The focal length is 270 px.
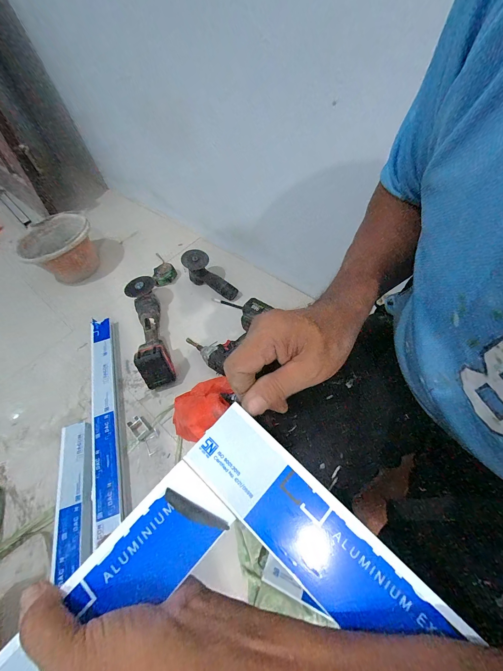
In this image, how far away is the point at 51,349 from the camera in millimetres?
864

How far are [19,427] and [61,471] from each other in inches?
8.59

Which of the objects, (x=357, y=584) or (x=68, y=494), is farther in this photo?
(x=68, y=494)

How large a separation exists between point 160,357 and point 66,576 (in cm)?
46.4

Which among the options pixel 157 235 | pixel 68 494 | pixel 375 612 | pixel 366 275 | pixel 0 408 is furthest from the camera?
pixel 157 235

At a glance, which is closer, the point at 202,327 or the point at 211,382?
the point at 211,382

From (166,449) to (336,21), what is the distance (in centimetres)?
83.3

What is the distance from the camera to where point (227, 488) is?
20.8 cm

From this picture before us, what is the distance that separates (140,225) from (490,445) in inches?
62.23

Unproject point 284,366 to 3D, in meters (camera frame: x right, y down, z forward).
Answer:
(0.028, 0.027, 0.236)

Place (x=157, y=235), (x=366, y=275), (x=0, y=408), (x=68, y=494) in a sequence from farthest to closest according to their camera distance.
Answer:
(x=157, y=235)
(x=0, y=408)
(x=68, y=494)
(x=366, y=275)

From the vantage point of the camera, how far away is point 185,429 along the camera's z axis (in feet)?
2.124

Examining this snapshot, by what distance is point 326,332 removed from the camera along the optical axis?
0.228 metres

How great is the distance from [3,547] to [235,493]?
0.704 meters

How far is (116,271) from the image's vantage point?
1.072 m

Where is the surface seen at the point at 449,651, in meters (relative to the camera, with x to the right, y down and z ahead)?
(0.117, 0.187, 0.160)

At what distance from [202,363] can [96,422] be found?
1.007ft

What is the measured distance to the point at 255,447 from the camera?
0.718 ft

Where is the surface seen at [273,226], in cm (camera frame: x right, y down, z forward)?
(6.3, -31.8, 78.9)

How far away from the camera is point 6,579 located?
571mm

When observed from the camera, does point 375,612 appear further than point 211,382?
No

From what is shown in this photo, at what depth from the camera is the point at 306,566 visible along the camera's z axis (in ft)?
0.630

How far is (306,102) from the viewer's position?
0.433m
